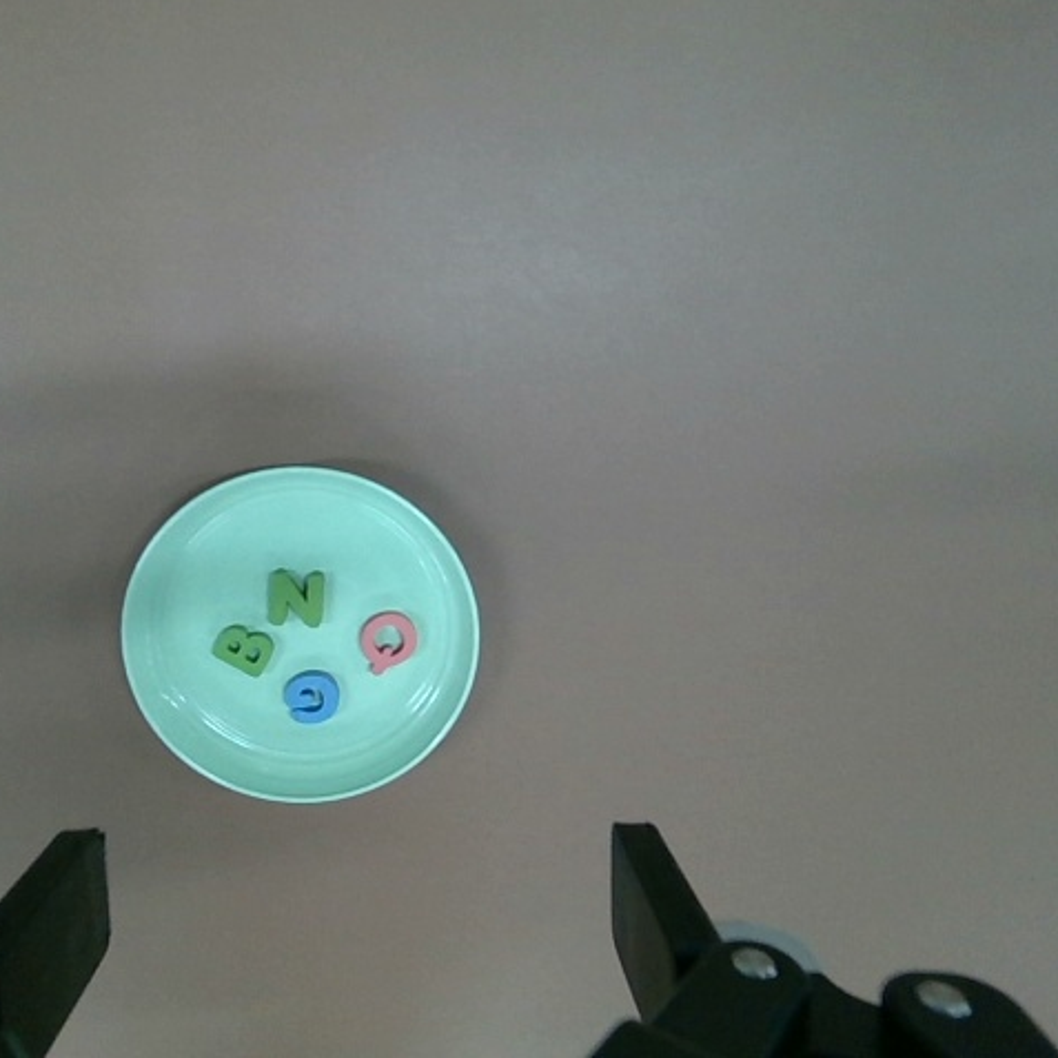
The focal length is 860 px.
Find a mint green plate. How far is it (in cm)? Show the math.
Location: (304, 520)
Edges: (123, 634), (477, 634)
Span in pixels = 477 - 123 = 354 px
True span: about 19.7 cm
Depth = focal length * true span / span in pixels = 860 * 19.7 / 354 = 47.9 cm
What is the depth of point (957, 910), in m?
0.57
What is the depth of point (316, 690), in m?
0.51
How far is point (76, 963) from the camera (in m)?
0.14
